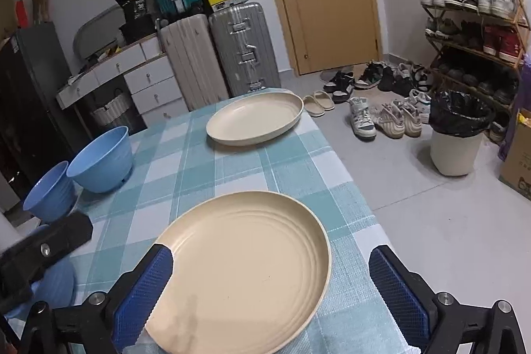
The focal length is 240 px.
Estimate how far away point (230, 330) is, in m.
0.178
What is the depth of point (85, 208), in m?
0.402
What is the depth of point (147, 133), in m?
0.599
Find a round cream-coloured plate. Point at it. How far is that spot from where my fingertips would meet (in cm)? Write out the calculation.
Where the fingertips would meet: pixel (272, 247), depth: about 12.9 cm
Round cream-coloured plate: pixel (254, 120), depth: about 48.1 cm
Forward = object depth - fingertip depth = 48.1 - 12.9 = 35.2 cm
Right of the fingertips: about -3.5 cm
Down from the fingertips: about -15.9 cm
Straight-line distance = sqrt(forward^2 + right^2 + down^2) = sqrt(35.2^2 + (-3.5)^2 + (-15.9)^2) = 38.8 cm
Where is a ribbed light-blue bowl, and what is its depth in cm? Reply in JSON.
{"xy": [100, 168], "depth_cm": 35.9}
